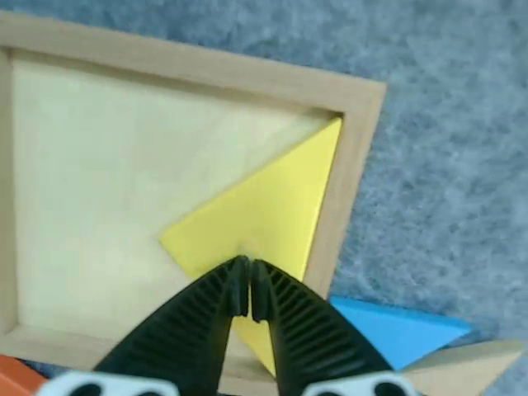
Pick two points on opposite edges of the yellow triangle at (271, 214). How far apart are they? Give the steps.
Actual span ≈ 3.5 cm
Edges: (248, 178), (305, 266)
Span in pixels = √((305 − 248)² + (266 − 178)²) = 105 px
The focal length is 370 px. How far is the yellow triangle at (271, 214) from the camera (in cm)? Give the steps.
Distance = focal length × actual span ÷ span in pixels = 370 × 3.5 ÷ 105 = 12.3 cm
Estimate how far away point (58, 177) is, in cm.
12.5
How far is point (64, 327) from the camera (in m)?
0.141
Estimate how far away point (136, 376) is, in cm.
7.9
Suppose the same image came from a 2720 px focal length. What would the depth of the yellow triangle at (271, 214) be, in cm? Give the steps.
Distance = focal length × actual span ÷ span in pixels = 2720 × 3.5 ÷ 105 = 90.7 cm
